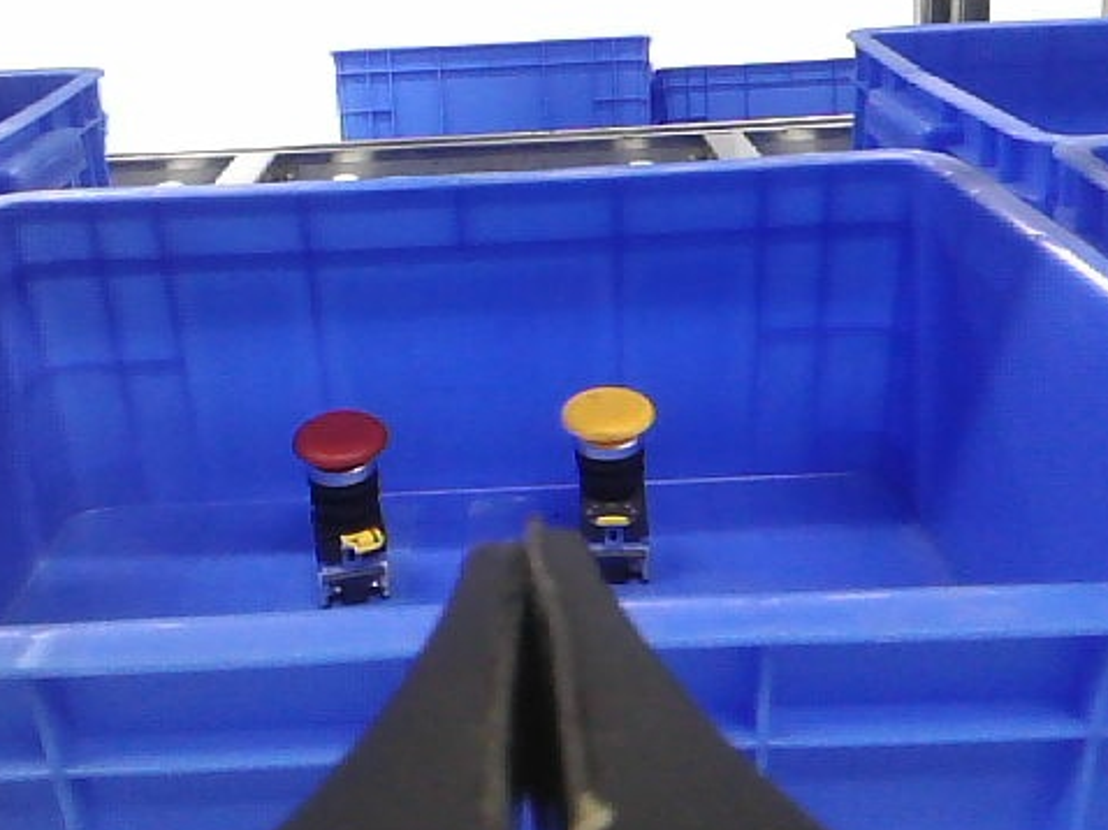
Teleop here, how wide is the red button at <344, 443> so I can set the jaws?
Around 0.039 m, I'd say.
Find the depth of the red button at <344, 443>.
It's 0.462 m away.
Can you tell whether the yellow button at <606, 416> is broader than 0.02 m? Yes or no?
yes
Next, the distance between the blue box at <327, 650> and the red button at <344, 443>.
It's about 0.254 m.
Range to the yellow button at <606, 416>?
I'd estimate 0.466 m.
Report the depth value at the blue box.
Maybe 0.210 m.
